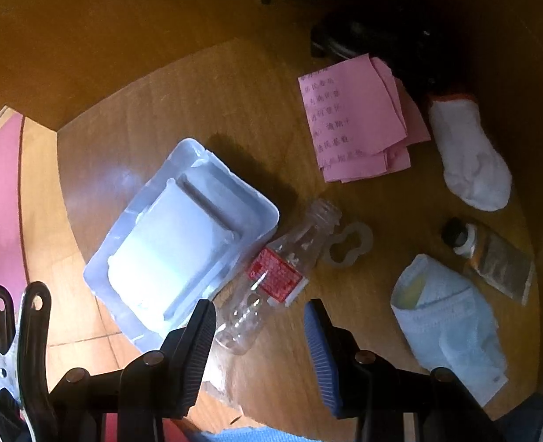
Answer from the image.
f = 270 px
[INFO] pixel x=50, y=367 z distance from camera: 28.2 centimetres.
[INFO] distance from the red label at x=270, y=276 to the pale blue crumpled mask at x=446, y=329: 11.6 centimetres.
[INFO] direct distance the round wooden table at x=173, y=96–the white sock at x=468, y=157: 21.7 centimetres.
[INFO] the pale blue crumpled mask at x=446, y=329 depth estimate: 13.1 centimetres.
